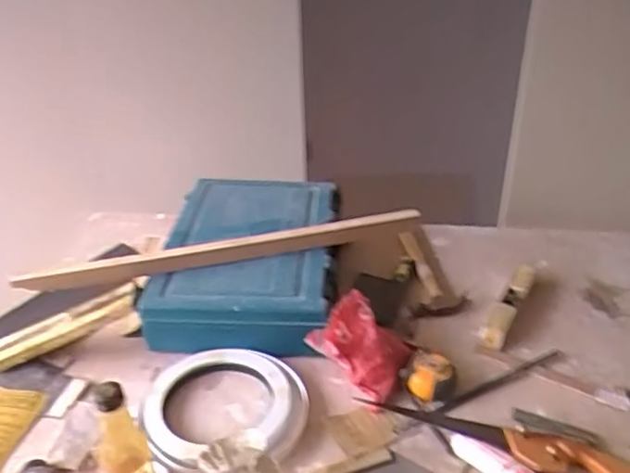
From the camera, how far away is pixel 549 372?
91.6 centimetres

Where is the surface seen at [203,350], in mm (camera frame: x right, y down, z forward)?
(-172, 175, 942)

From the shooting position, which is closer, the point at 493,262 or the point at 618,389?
the point at 618,389

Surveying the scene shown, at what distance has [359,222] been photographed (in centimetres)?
104.2

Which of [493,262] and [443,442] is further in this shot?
[493,262]

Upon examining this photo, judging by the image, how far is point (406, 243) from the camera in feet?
3.556

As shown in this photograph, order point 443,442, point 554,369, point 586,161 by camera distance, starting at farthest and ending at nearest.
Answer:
1. point 586,161
2. point 554,369
3. point 443,442

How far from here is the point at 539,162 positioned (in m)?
1.509

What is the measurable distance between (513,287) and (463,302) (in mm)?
88

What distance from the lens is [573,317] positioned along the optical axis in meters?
1.023

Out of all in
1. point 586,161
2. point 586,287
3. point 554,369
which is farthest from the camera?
point 586,161

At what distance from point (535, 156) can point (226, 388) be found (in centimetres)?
99.4

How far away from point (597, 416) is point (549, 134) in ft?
2.668

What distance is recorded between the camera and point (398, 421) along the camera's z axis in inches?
33.19

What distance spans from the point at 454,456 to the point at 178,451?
1.183ft

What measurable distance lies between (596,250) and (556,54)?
1.528 ft

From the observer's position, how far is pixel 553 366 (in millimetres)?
925

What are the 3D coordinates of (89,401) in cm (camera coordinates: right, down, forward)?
(-32.4, 23.7, 88.1)

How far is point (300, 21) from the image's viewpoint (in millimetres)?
1350

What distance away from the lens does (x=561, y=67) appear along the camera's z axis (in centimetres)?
136.0

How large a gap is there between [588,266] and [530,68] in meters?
0.494

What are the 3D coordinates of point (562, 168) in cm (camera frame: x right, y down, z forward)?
(61.3, -16.8, 151.5)

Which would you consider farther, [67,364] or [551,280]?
[551,280]
